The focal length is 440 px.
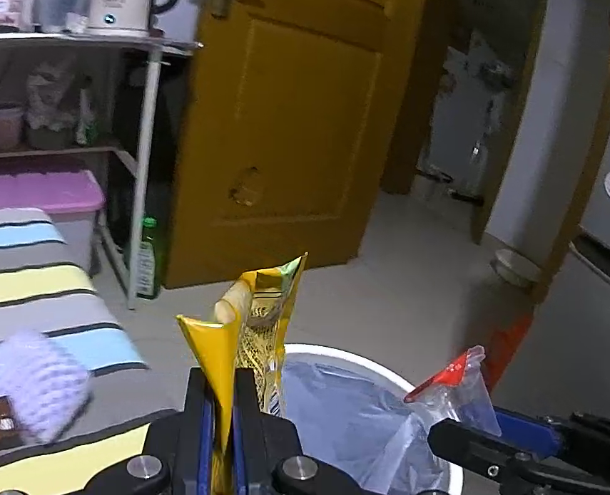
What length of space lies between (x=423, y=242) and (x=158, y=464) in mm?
2246

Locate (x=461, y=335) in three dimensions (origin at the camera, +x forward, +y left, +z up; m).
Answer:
(1.500, -0.577, -0.309)

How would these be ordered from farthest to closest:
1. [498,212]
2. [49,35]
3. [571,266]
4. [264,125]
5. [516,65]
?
1. [516,65]
2. [498,212]
3. [264,125]
4. [49,35]
5. [571,266]

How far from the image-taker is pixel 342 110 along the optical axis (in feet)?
4.492

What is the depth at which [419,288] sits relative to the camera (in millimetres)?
1742

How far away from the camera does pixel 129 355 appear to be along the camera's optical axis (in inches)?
11.67

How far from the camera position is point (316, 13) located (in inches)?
44.52

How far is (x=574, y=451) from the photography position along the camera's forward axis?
17.1 centimetres

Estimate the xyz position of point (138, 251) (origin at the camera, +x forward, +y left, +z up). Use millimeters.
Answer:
(1067, 424, -8)

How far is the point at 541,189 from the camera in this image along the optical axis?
85.05 inches

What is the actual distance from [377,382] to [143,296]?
936 millimetres

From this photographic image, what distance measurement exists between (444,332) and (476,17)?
101.87 inches

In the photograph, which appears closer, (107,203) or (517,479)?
(517,479)

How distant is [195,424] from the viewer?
8.7cm

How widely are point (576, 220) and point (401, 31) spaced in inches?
32.95

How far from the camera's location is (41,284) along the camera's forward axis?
1.099 feet

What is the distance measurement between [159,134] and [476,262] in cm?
170.4

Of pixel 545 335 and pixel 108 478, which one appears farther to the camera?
pixel 545 335

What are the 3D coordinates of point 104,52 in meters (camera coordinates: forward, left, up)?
(1.124, 0.576, 0.600)

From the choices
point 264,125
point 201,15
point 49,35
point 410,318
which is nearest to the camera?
point 49,35

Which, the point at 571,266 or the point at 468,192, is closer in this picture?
the point at 571,266

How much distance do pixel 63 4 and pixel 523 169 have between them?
7.468 feet

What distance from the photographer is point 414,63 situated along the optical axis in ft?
8.501
